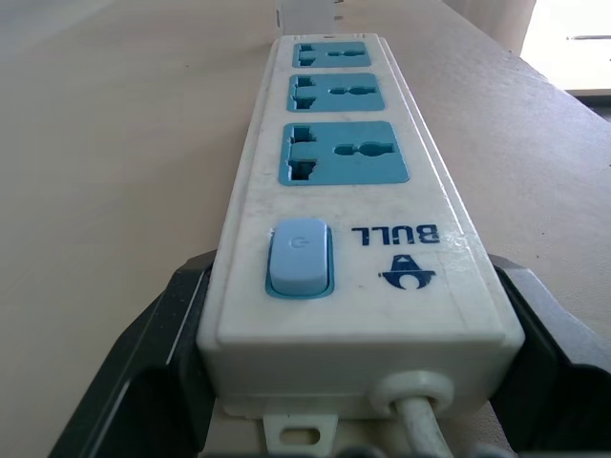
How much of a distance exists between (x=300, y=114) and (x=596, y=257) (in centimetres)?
10.6

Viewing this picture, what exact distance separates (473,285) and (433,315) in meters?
0.010

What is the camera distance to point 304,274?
6.8 centimetres

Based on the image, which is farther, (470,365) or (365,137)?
(365,137)

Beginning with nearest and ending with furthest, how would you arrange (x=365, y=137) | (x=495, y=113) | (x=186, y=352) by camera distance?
(x=186, y=352)
(x=365, y=137)
(x=495, y=113)

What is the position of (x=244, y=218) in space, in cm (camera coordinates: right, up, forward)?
(-1.4, 0.3, 8.4)

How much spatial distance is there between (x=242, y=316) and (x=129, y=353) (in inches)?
0.74

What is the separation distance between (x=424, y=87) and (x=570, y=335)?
206mm

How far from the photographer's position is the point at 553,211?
13.8cm

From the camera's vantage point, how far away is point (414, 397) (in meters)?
0.068

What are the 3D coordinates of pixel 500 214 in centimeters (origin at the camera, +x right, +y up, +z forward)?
(7.3, 0.6, 14.0)

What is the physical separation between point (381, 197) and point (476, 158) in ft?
0.345

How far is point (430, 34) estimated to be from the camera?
1.022 ft

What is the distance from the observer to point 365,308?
2.58 inches

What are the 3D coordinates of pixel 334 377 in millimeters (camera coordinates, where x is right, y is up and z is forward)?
(5, -27, 69)

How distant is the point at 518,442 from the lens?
68 millimetres

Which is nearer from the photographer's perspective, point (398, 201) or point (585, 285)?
point (398, 201)

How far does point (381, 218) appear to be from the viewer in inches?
3.22

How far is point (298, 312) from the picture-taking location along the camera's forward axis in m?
0.065

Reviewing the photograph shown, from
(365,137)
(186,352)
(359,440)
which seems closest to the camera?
(186,352)

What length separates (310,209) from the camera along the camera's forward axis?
0.085 meters

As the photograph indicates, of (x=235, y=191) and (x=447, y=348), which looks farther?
(x=235, y=191)

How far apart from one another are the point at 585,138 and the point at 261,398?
18.9 cm
